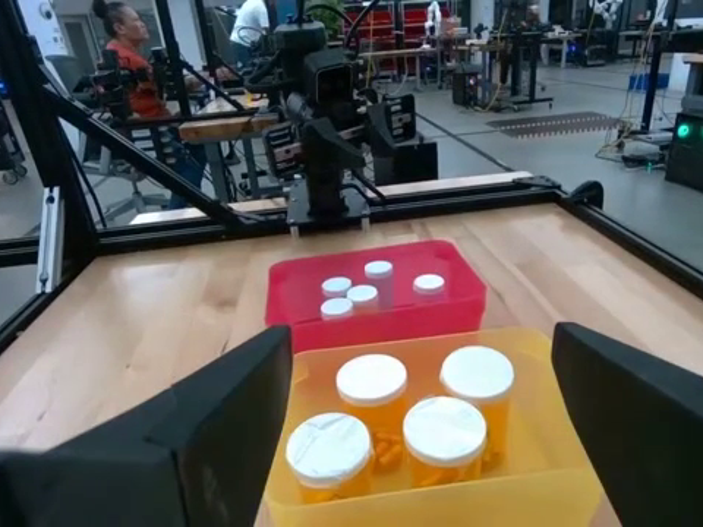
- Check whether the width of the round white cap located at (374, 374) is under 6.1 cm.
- yes
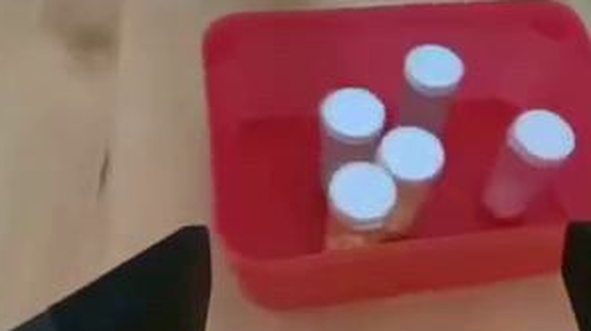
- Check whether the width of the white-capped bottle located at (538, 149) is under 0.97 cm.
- no
